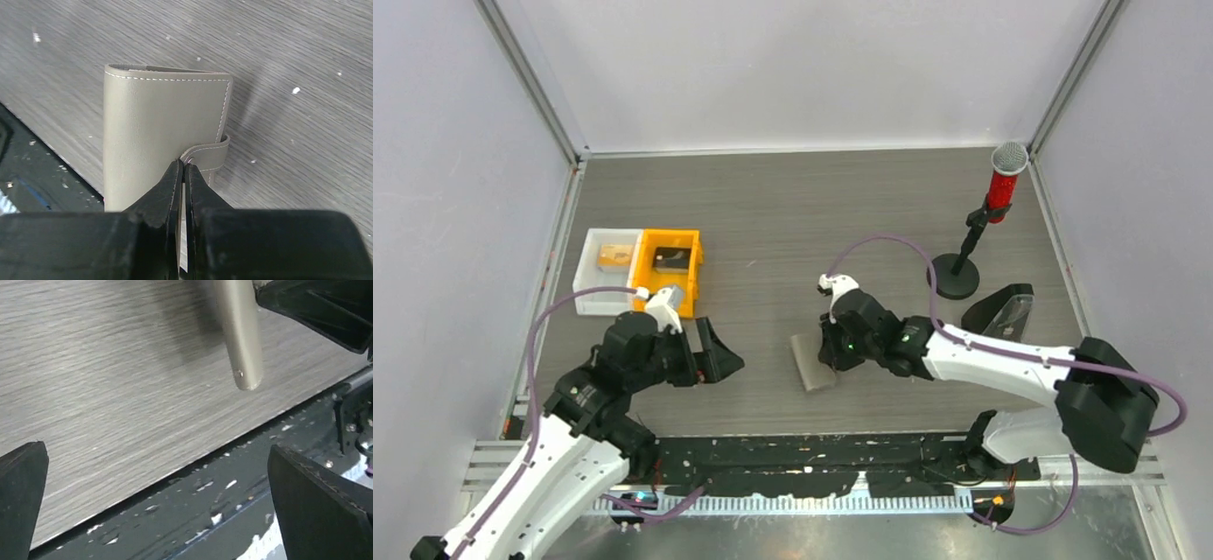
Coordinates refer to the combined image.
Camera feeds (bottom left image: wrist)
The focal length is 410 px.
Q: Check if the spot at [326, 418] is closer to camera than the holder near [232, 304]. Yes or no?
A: no
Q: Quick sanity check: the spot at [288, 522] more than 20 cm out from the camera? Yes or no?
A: no
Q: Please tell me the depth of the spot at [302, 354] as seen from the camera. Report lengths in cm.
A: Somewhere near 43.0 cm.
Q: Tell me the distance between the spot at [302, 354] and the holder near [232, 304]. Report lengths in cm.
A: That's roughly 19.9 cm.
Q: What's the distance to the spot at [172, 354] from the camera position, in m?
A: The spot at [172, 354] sits about 0.316 m away.
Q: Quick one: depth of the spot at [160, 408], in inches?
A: The spot at [160, 408] sits about 12.4 in away.
